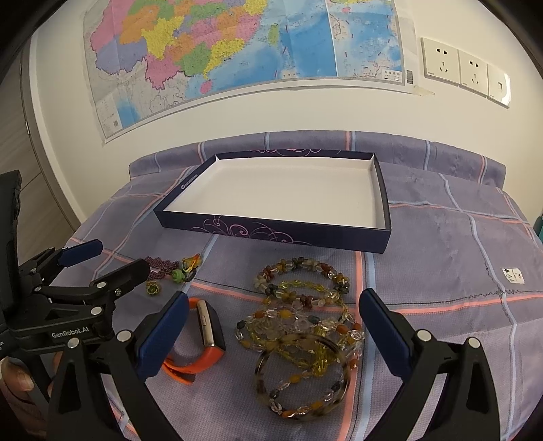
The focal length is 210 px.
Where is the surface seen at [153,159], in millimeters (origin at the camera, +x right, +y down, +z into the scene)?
(-343, -216, 501)

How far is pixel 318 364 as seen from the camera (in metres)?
0.114

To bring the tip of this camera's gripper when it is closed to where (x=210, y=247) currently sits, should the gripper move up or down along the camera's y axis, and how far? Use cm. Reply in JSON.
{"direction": "up", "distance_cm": 2.2}

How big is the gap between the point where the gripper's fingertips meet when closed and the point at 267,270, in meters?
0.061

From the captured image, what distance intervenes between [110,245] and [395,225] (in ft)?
1.379

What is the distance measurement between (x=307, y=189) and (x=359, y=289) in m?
0.168

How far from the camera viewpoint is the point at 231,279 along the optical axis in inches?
7.65

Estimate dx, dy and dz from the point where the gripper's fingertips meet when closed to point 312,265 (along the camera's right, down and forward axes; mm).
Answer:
(35, -9, 57)

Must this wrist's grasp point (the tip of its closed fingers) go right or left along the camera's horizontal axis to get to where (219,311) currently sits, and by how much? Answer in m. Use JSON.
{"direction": "left", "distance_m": 0.047}

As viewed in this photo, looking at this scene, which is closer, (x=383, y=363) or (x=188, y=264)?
(x=383, y=363)

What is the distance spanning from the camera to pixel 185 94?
0.378 metres

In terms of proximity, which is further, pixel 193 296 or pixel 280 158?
pixel 280 158

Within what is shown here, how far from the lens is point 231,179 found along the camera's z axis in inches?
13.59

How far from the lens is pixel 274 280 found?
0.186 meters

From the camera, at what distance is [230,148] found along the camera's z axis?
42.8 centimetres

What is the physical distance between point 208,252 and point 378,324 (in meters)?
0.191

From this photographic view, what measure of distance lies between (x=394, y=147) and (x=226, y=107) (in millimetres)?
359

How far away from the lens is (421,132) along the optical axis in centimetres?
30.2

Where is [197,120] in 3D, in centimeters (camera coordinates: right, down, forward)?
(-18.2, -27.5, 42.3)

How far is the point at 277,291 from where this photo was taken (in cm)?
16.6

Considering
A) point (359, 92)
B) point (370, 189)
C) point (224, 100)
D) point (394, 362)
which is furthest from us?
point (224, 100)

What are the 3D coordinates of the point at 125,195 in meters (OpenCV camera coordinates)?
(-0.346, -0.092, 0.395)

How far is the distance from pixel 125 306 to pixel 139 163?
51.8 cm

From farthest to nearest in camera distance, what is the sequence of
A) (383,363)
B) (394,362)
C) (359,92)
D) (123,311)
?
(359,92) > (123,311) > (383,363) > (394,362)

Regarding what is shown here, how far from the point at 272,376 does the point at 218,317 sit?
0.067 metres

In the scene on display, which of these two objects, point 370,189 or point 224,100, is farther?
point 224,100

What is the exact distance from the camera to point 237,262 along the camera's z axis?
0.687 feet
